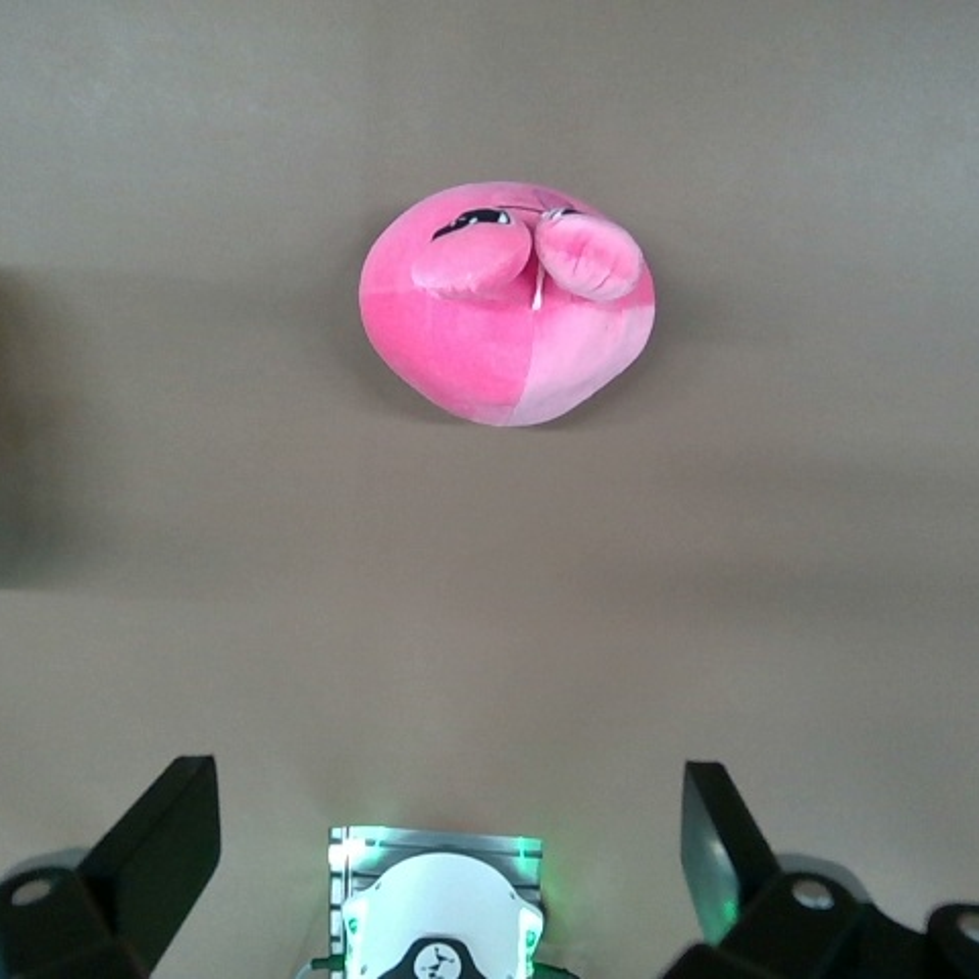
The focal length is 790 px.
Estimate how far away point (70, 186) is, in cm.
54.9
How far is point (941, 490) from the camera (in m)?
0.619
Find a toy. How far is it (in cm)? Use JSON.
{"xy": [508, 308], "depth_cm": 41.4}
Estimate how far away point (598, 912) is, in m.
0.751
